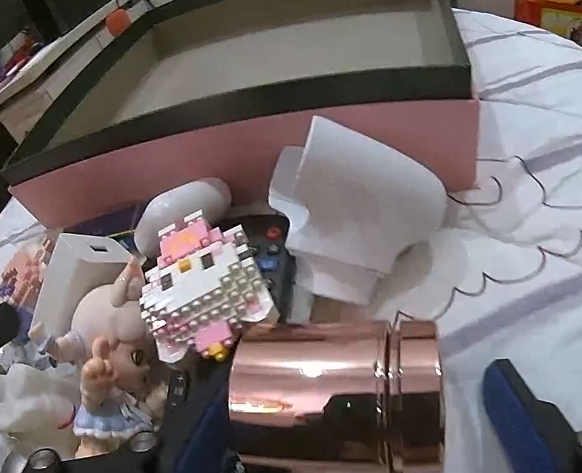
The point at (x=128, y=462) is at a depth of 2.7 in.
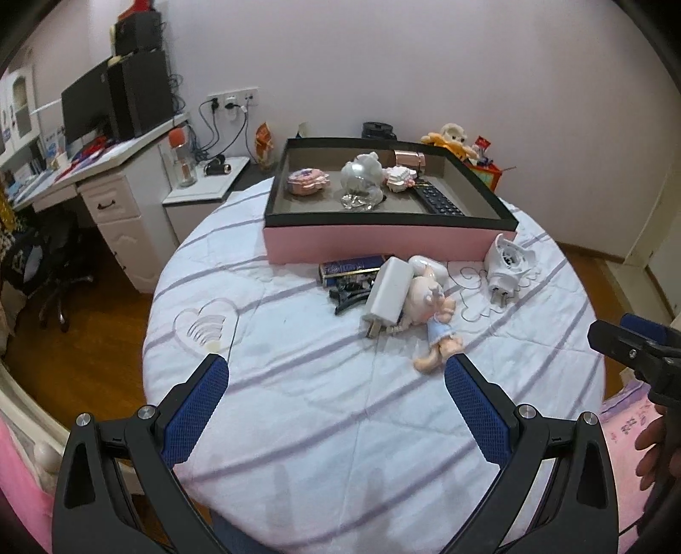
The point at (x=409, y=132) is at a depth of 41.2 in.
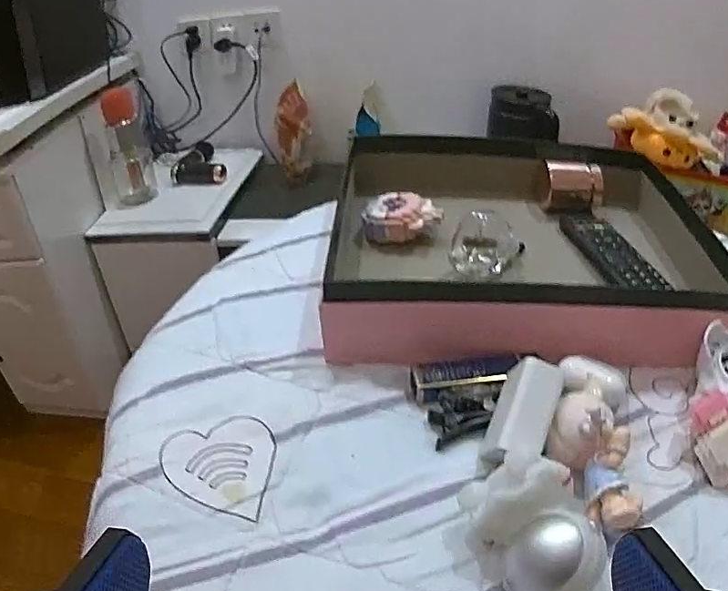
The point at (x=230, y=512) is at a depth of 10.1 in.
